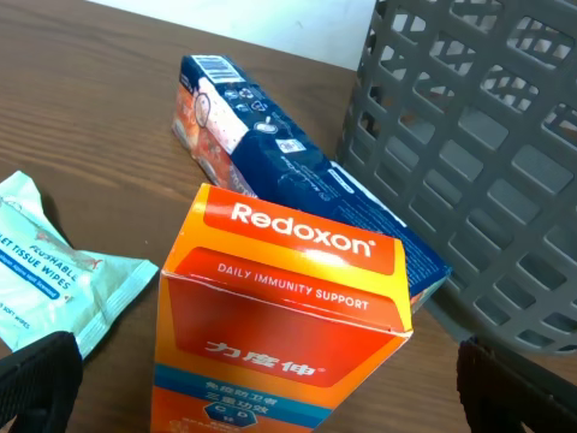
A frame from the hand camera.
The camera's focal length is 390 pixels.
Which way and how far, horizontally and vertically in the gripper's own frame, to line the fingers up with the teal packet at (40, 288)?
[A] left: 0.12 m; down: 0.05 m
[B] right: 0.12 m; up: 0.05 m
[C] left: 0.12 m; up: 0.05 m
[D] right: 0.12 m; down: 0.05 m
A
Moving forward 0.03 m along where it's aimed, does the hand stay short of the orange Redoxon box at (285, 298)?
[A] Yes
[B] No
B
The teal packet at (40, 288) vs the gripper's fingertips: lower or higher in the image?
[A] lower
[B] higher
B
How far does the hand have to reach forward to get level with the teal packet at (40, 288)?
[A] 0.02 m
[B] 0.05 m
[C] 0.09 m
C
